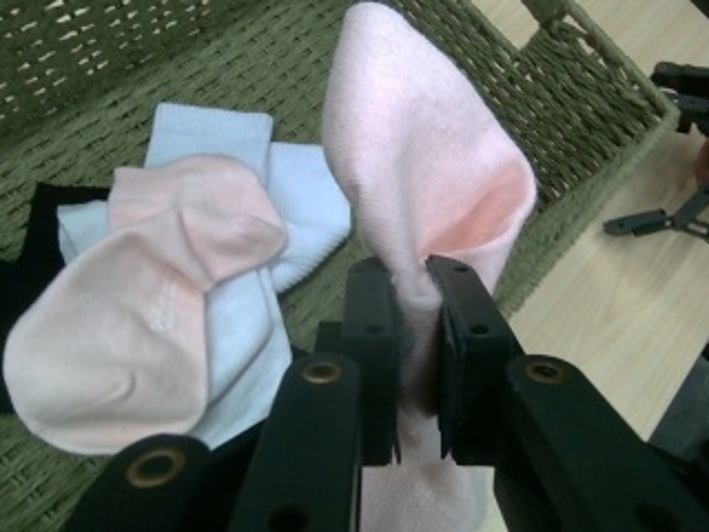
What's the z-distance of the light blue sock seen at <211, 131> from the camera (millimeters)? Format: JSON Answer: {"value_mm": 288}
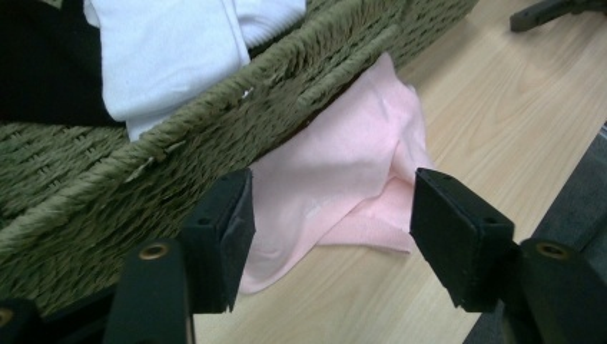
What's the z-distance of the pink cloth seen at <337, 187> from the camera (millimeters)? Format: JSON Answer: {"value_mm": 214}
